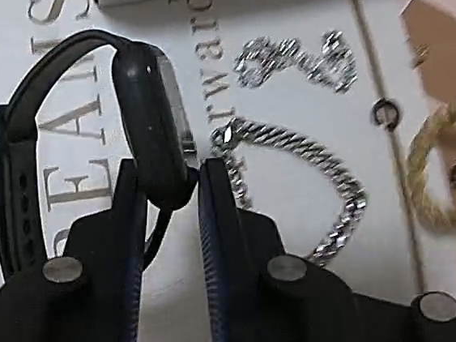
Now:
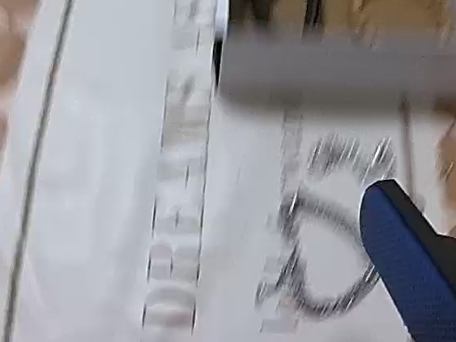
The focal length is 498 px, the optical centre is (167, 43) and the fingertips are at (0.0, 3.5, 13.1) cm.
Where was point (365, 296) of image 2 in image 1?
[354, 231]
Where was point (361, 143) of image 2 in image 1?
[302, 41]
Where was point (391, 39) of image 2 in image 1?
out of view
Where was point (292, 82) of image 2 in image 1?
out of view
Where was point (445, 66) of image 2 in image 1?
out of view
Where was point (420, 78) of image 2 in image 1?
out of view
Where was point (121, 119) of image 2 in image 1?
out of view
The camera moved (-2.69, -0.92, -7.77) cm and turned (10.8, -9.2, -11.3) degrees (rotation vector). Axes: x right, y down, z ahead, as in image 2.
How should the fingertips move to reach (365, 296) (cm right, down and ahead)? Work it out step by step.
In image 1: (354, 231)
Lens distortion: too large to triangulate
Depth by eye ≈ 23.2 cm
Right of the camera ≈ 10.9 cm
Down from the camera ≈ 13.9 cm
Offset = (right, down, depth) - fingertips = (10.9, 13.9, 23.2) - (0.0, 3.5, 13.1) = (10.9, 10.4, 10.1) cm
Between the fingers? no
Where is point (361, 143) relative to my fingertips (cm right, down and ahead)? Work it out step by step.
In image 1: (302, 41)
Lens distortion: too large to triangulate
Depth by eye ≈ 28.0 cm
Right of the camera ≈ 11.7 cm
Down from the camera ≈ 6.1 cm
Offset = (right, down, depth) - fingertips = (11.7, 6.1, 28.0) - (0.0, 3.5, 13.1) = (11.7, 2.6, 14.9) cm
Between the fingers? no
